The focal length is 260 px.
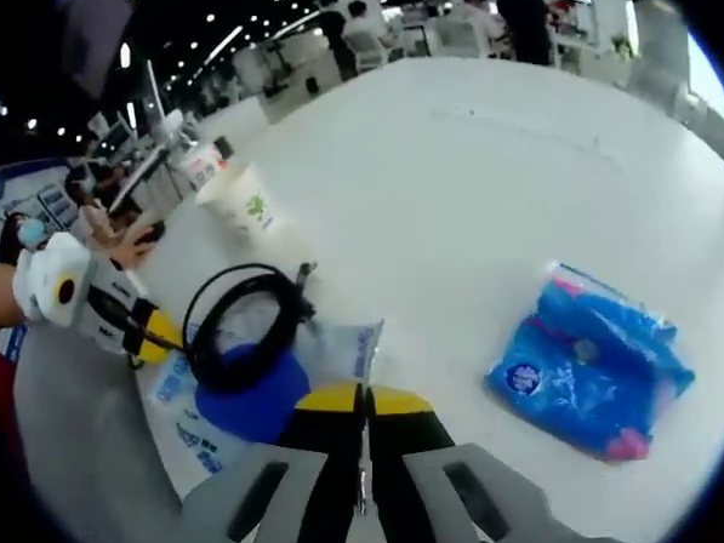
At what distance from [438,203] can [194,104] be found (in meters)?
5.321

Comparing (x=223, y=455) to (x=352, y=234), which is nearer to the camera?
(x=223, y=455)

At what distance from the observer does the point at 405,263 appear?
0.195 m

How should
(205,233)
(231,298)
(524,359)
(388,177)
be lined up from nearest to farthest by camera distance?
(524,359)
(231,298)
(388,177)
(205,233)

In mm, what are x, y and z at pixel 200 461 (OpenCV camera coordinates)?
(-119, 140, 122)

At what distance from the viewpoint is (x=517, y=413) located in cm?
10.9

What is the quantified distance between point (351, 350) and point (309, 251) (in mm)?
115

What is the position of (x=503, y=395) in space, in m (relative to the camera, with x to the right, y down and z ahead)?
(0.078, 0.068, 0.114)

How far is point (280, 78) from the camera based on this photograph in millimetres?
3861

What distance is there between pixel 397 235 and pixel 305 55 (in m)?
5.106

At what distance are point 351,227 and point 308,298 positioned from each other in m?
0.079

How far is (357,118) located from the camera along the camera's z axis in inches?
16.47

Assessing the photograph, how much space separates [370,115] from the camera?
40.9cm

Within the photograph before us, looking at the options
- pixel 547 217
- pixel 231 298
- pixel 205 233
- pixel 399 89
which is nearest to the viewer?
pixel 547 217

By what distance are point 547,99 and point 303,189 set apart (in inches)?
18.87

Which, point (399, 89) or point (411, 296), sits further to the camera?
point (399, 89)

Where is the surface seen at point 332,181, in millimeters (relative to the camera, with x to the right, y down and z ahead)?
(-35, -110, 299)

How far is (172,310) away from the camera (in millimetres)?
261

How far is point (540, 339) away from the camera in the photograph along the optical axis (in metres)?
0.114

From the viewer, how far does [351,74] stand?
106.82 inches

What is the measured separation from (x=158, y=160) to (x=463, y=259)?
2.362ft

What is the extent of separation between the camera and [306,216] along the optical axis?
0.894ft
